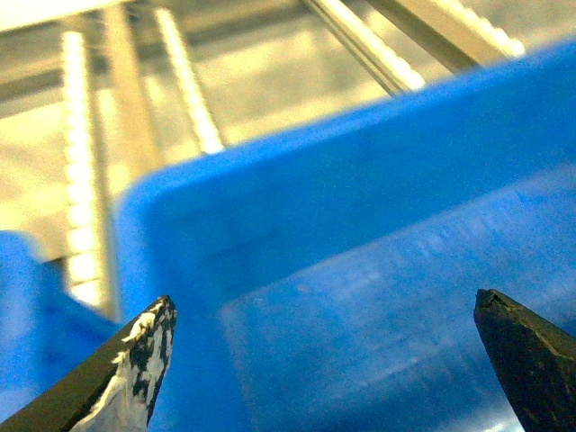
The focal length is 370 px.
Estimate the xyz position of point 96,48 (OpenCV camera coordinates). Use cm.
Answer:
(-36.5, -32.3, 65.8)

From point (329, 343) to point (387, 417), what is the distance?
68 mm

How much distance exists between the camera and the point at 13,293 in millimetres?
163

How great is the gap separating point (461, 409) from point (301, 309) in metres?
0.143

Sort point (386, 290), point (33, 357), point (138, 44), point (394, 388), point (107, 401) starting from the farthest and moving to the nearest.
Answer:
1. point (138, 44)
2. point (386, 290)
3. point (394, 388)
4. point (33, 357)
5. point (107, 401)

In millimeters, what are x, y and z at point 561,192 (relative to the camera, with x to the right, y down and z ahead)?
(267, -33, 366)

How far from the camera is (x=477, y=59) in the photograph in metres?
0.492

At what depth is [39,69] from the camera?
0.673 metres

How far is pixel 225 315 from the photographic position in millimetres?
313

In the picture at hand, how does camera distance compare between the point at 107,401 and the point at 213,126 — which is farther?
the point at 213,126

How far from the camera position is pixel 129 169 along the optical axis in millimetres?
425

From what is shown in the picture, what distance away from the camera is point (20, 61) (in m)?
0.670

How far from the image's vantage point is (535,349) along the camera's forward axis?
0.078 meters

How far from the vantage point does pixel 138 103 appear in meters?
0.496

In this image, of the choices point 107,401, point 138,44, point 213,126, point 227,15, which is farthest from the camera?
point 227,15

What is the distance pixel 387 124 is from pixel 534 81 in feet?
0.357

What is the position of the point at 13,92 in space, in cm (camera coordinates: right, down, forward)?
(-52.7, -24.8, 67.3)

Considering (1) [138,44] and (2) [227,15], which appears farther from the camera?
(2) [227,15]

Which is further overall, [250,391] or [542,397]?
[250,391]

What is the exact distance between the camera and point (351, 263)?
1.093 feet

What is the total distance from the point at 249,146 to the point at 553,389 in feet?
0.531

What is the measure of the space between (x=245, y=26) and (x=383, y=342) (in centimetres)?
68.4

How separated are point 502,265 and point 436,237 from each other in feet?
0.202
